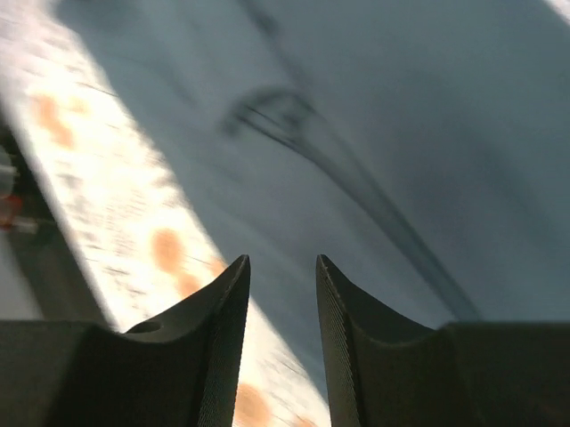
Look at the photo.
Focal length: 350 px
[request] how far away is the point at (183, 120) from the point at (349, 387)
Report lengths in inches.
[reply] As the crow flies, the point at (349, 387) to the point at (183, 120) is 10 inches.
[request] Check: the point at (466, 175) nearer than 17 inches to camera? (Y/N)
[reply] Y.
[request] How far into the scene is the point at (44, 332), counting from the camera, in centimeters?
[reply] Along the camera's viewing axis, the point at (44, 332) is 3 centimeters out.
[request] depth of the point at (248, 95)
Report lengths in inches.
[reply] Looking through the camera, the point at (248, 95) is about 10 inches away.
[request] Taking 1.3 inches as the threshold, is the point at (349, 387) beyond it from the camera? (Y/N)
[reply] Y.
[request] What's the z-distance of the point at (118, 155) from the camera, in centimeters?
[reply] The point at (118, 155) lies at roughly 31 centimeters from the camera.
